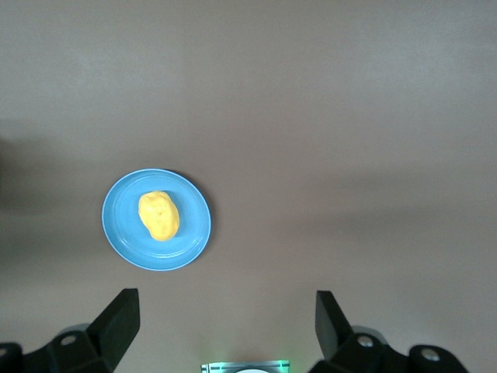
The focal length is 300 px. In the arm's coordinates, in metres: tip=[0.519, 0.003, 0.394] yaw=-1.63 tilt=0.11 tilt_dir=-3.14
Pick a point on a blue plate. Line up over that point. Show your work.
Blue plate: at (190, 233)
Going straight down, the gripper lands at: (240, 172)
Error right in the picture: about -0.095 m
Error up in the picture: about -0.114 m
Picture right, in the arm's axes = (cos(yaw), sin(yaw)) = (cos(-1.63), sin(-1.63)) = (-0.059, -0.998)
Picture up, in the arm's axes = (-sin(yaw), cos(yaw)) = (0.998, -0.059)
Move = error right * picture right + error up * picture up = -0.095 * (-0.059, -0.998) + (-0.114) * (0.998, -0.059) = (-0.108, 0.102) m
New position = tip + move = (0.519, 0.003) + (-0.108, 0.102) = (0.411, 0.105) m
Length of the move = sqrt((-0.108)^2 + 0.102^2) = 0.149 m
Lined up to begin with (within 0.02 m)? 0.149 >= 0.02, so no
